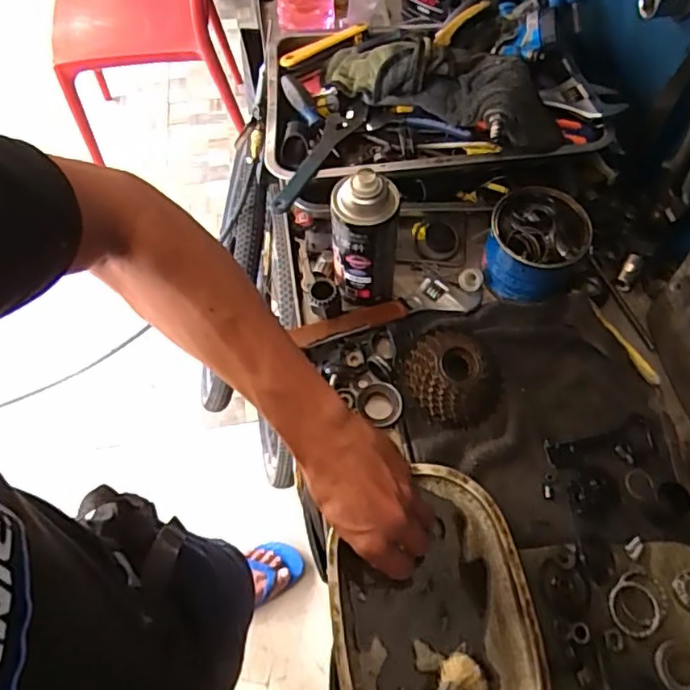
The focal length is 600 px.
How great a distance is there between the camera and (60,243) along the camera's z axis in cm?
34.8

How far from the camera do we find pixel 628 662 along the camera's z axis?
51.7cm

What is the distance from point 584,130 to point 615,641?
483 millimetres

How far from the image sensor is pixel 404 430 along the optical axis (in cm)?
60.9

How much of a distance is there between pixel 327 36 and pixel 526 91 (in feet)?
0.974

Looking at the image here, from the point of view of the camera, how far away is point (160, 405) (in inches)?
62.16

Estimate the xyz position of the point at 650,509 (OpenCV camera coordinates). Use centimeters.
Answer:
(27.9, 14.3, 56.7)

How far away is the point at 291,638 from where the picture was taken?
4.310 feet

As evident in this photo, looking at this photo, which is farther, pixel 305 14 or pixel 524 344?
pixel 305 14

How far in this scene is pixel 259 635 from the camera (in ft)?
4.309

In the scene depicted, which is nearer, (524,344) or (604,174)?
(524,344)

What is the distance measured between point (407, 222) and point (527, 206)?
150 millimetres

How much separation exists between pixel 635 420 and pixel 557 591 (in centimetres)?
17.9

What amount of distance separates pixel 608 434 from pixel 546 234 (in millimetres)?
202

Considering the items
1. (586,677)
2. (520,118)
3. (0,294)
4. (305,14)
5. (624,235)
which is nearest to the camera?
(0,294)

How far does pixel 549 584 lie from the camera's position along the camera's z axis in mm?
542

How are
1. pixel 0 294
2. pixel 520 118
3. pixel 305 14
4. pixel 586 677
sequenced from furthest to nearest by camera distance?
pixel 305 14
pixel 520 118
pixel 586 677
pixel 0 294

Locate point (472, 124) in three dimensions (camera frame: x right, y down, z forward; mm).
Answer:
(143, -247, 628)

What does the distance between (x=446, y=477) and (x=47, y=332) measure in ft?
3.257

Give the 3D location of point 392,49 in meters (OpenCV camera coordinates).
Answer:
(0.053, -0.322, 0.603)

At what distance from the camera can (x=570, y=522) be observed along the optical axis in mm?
565

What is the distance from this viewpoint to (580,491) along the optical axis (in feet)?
1.891

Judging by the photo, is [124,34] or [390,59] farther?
[124,34]
